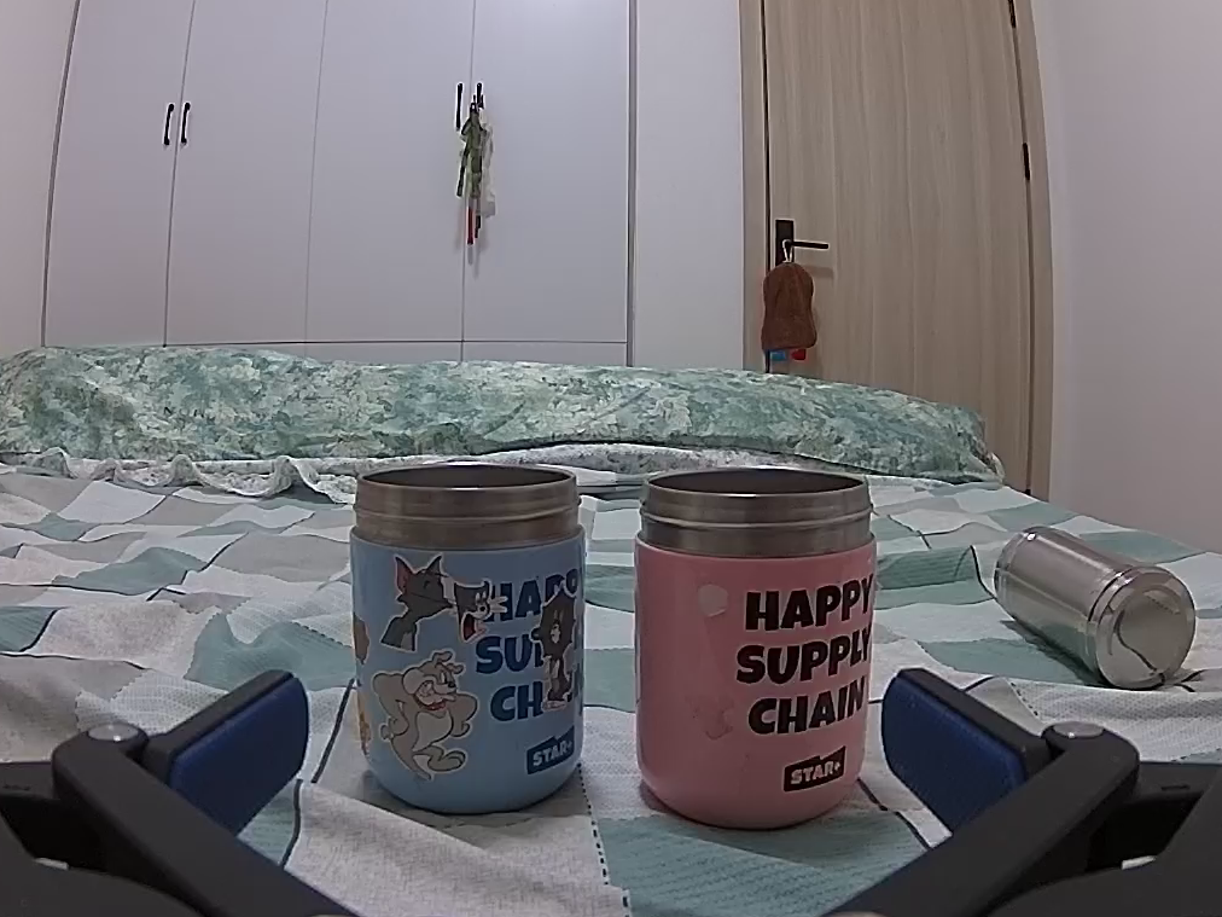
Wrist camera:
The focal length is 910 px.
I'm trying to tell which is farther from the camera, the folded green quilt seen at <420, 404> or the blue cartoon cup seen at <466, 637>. That's the folded green quilt.
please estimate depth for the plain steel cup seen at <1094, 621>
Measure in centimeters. Roughly 39.4cm from the viewpoint.
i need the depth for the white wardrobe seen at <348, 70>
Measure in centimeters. It's about 227.7cm away.
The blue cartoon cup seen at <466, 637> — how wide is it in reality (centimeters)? I'd say 7.9cm.
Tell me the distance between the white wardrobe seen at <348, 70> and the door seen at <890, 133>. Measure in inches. It's about 60.1in.
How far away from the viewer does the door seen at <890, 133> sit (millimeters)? Its depth is about 2343mm.
